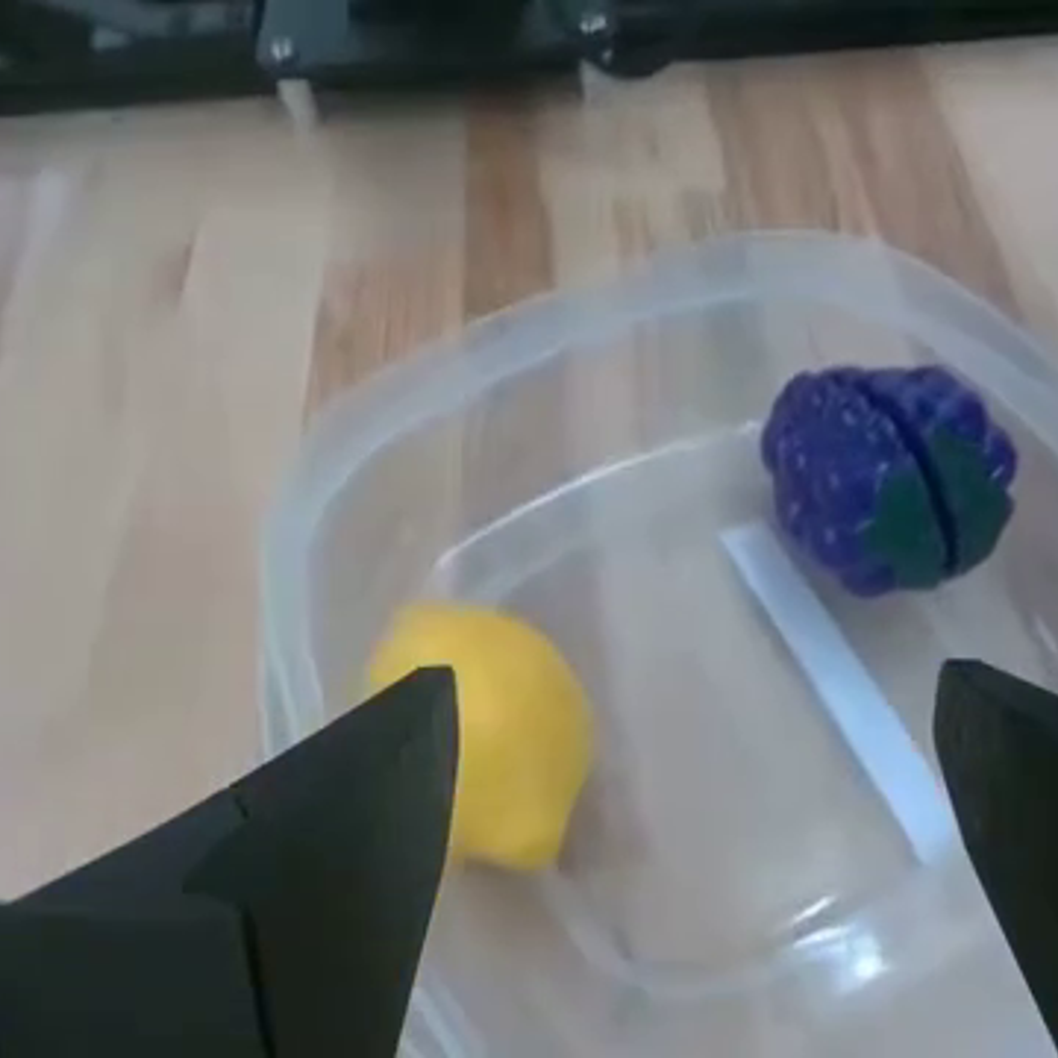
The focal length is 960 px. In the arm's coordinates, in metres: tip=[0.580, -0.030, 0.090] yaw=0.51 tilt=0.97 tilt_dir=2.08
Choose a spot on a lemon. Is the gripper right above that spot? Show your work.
Lemon: at (524, 765)
Where the gripper would land: (669, 908)
Offset right in the picture ≈ -0.026 m
Offset up in the picture ≈ 0.013 m
Picture right, in the arm's axes = (cos(yaw), sin(yaw)) = (cos(0.51), sin(0.51)) = (0.873, 0.488)
Picture up, in the arm's axes = (-sin(yaw), cos(yaw)) = (-0.488, 0.873)
Move = offset right * picture right + offset up * picture up = -0.026 * (0.873, 0.488) + 0.013 * (-0.488, 0.873) = (-0.029, -0.001) m
New position = tip + move = (0.580, -0.030) + (-0.029, -0.001) = (0.551, -0.031) m
Distance to move = sqrt((-0.029)^2 + (-0.001)^2) = 0.029 m
Lined up (within 0.02 m)? 0.029 >= 0.02, so no
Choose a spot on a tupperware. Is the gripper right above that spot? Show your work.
Tupperware: at (530, 480)
Where the gripper would land: (669, 908)
Offset right in the picture ≈ -0.032 m
Offset up in the picture ≈ 0.101 m
Picture right, in the arm's axes = (cos(yaw), sin(yaw)) = (cos(0.51), sin(0.51)) = (0.873, 0.488)
Picture up, in the arm's axes = (-sin(yaw), cos(yaw)) = (-0.488, 0.873)
Move = offset right * picture right + offset up * picture up = -0.032 * (0.873, 0.488) + 0.101 * (-0.488, 0.873) = (-0.077, 0.073) m
New position = tip + move = (0.580, -0.030) + (-0.077, 0.073) = (0.503, 0.043) m
Distance to move = sqrt((-0.077)^2 + 0.073^2) = 0.106 m
Lined up (within 0.02 m)? 0.106 >= 0.02, so no
